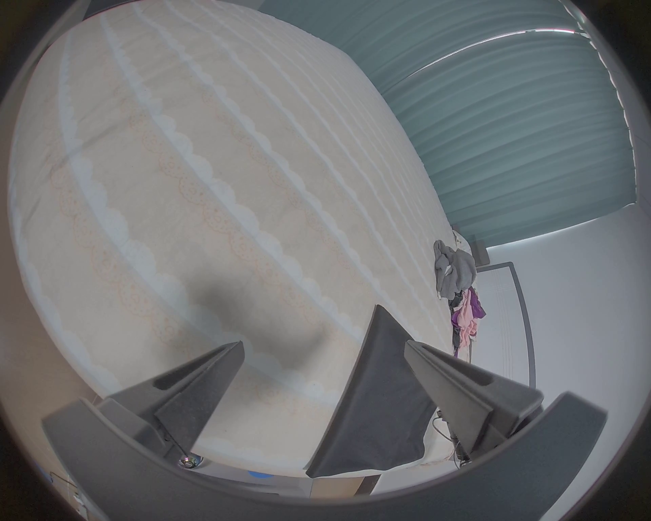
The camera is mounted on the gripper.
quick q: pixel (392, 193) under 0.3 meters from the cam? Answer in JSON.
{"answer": false}
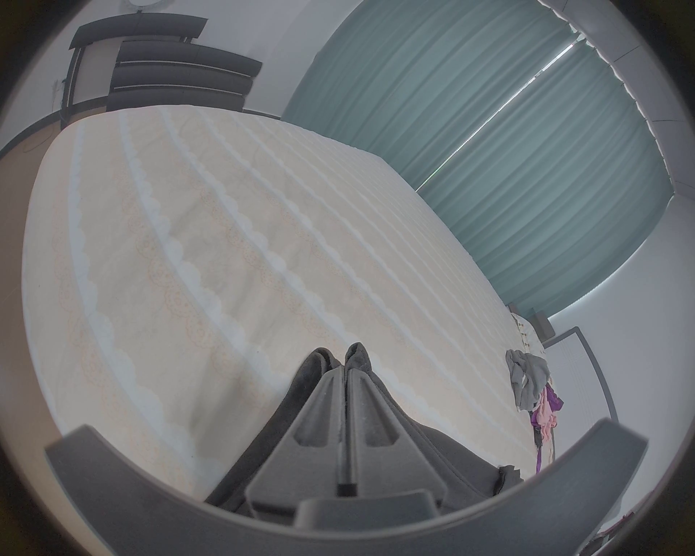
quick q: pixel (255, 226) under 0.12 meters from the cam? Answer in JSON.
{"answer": false}
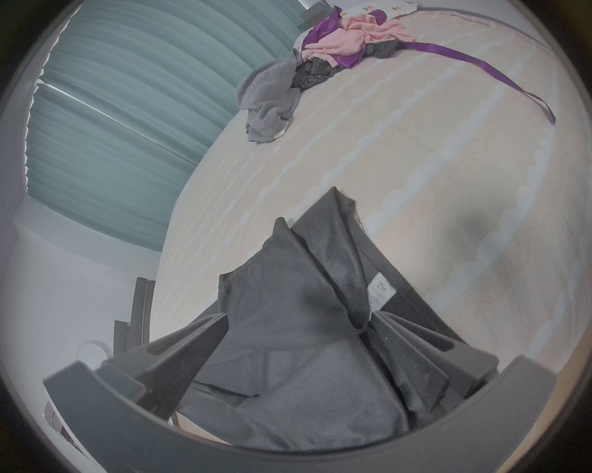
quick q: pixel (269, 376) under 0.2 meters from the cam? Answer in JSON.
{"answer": true}
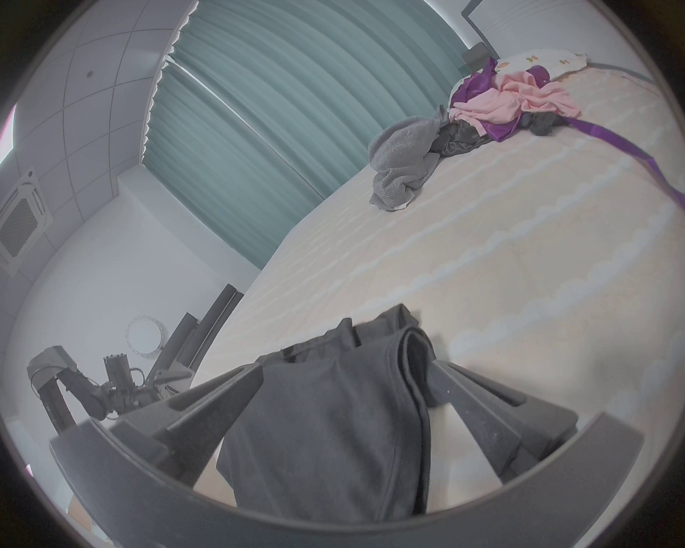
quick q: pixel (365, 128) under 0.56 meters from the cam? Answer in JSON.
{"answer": false}
